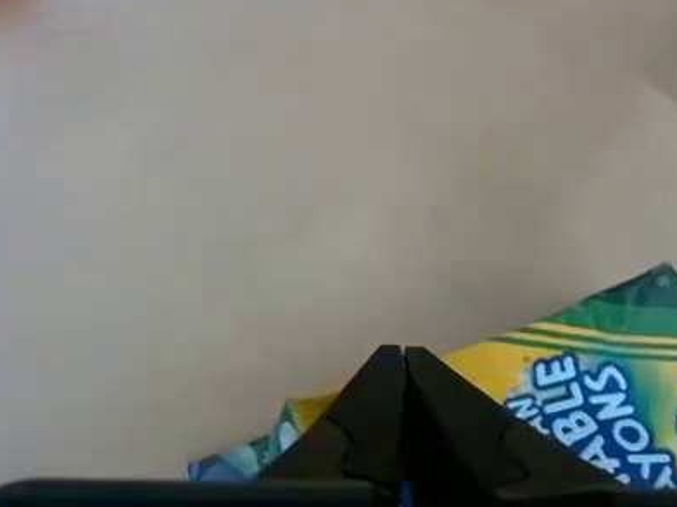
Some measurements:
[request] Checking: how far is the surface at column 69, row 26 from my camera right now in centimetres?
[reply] 13.7 centimetres
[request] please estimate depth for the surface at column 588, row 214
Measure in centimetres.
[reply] 15.7 centimetres
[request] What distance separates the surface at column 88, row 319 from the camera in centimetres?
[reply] 11.7 centimetres
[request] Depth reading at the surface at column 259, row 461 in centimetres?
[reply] 11.4 centimetres
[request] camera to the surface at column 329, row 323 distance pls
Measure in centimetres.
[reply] 13.0 centimetres
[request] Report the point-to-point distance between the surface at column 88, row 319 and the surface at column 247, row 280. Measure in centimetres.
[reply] 3.4 centimetres
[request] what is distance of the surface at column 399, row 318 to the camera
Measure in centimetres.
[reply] 13.4 centimetres
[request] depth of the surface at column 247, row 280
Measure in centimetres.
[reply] 12.8 centimetres
